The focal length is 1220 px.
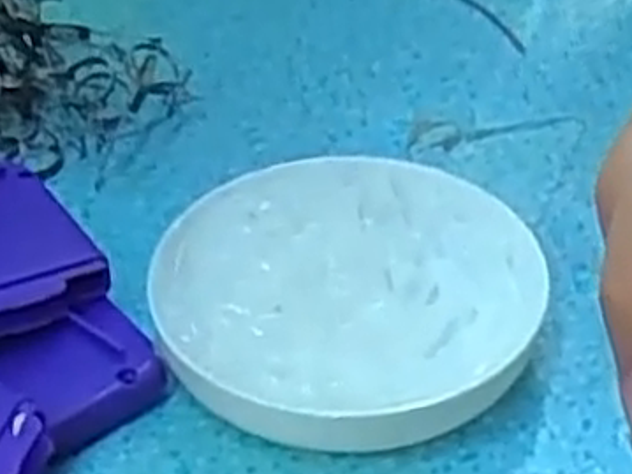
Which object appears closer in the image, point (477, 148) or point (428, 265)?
point (428, 265)

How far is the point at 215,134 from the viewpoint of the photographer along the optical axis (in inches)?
14.75

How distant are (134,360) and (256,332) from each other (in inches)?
1.15

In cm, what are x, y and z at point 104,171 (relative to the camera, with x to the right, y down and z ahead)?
(-6.2, -1.9, 35.9)

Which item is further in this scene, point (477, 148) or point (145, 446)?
point (477, 148)

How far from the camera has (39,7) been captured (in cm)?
39.1

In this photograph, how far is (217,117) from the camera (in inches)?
15.00

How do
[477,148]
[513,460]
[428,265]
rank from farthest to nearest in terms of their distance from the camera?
1. [477,148]
2. [428,265]
3. [513,460]

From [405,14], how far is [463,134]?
7.2 cm

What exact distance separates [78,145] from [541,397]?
16.1 centimetres

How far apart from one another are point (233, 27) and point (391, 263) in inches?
5.85

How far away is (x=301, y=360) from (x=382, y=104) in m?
0.130

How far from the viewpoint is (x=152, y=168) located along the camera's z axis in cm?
36.2

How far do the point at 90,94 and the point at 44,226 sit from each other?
0.085 meters

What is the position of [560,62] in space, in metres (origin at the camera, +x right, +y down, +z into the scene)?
(0.076, -0.054, 0.399)

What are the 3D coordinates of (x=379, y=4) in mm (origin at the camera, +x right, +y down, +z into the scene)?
(21, -80, 433)

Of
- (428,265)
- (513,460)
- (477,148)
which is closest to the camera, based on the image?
(513,460)

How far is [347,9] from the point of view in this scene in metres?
0.435

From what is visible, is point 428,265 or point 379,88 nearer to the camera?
point 428,265

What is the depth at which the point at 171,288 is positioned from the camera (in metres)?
0.286

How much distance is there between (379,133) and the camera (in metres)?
0.373

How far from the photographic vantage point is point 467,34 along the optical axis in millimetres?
415

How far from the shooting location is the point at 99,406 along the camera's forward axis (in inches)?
10.73
